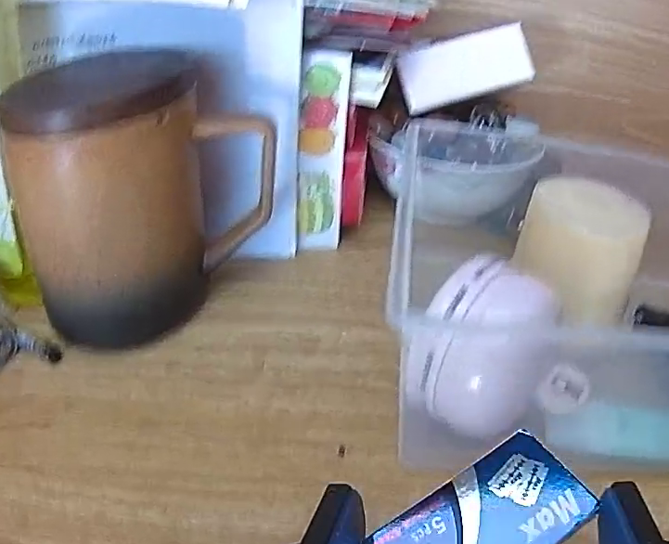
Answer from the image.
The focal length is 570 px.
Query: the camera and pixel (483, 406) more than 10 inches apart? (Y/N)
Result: N
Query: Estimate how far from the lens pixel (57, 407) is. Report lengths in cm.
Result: About 22.2 centimetres
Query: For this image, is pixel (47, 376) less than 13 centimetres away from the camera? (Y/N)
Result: N
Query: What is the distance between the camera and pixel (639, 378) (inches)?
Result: About 6.1 inches
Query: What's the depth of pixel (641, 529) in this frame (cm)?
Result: About 8.2 centimetres
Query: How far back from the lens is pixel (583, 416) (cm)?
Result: About 16.9 centimetres
